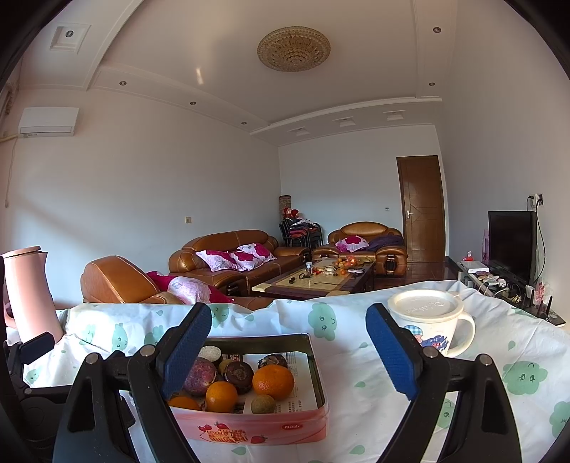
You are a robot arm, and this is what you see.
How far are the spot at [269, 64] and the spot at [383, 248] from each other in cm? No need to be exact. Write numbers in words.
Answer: two hundred ninety-six centimetres
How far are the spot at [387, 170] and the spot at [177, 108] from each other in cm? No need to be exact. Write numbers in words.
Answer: three hundred ninety-one centimetres
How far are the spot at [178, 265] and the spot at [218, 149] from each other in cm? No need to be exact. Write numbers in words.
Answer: two hundred five centimetres
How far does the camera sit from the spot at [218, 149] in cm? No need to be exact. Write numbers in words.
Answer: three hundred twenty-six centimetres
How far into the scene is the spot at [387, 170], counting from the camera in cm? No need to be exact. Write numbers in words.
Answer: three hundred eighty-six centimetres
